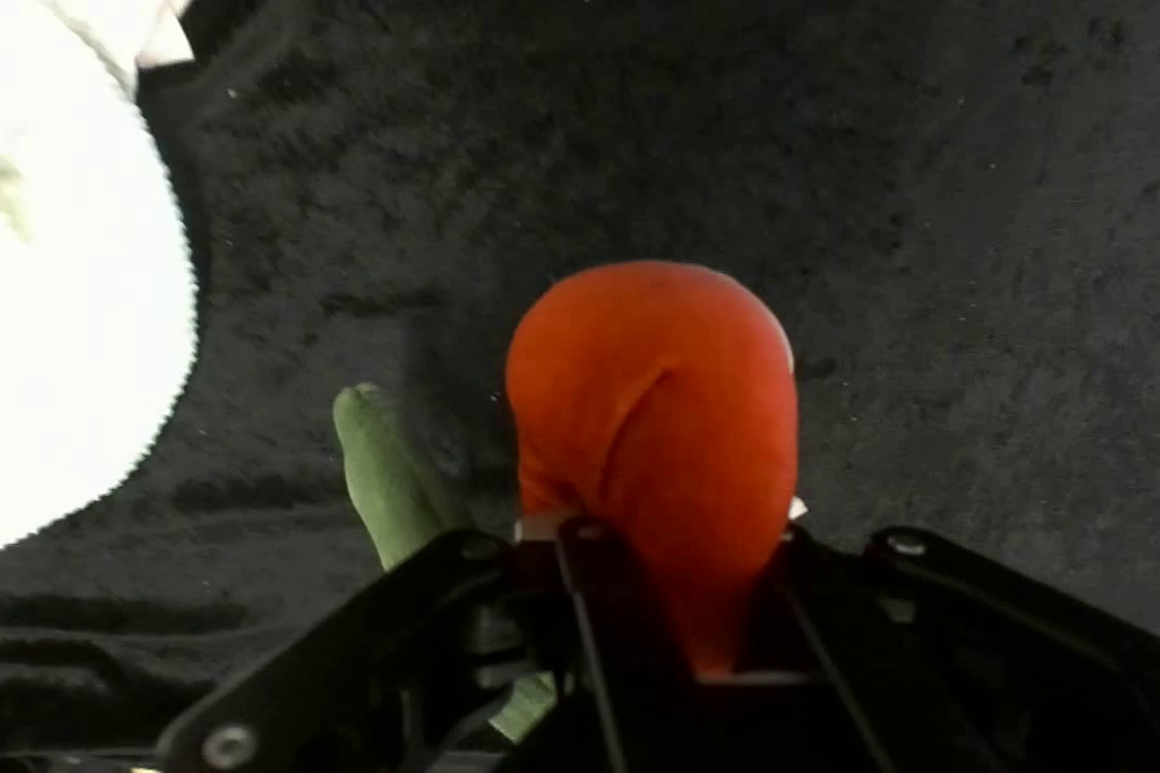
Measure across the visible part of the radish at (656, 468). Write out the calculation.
Actual size ≈ 4.9 cm
Edge pixels: (518, 468), (797, 468)
Size in the image = 797 - 518 = 279 px
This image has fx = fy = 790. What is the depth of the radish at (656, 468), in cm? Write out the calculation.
Depth = focal length · actual size / size in the image = 790 · 4.9 / 279 = 13.9 cm
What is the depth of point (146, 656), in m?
0.36
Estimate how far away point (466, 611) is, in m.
0.11
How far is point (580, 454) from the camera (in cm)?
13.3
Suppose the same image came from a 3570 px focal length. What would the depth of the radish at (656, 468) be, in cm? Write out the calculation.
Depth = focal length · actual size / size in the image = 3570 · 4.9 / 279 = 62.7 cm
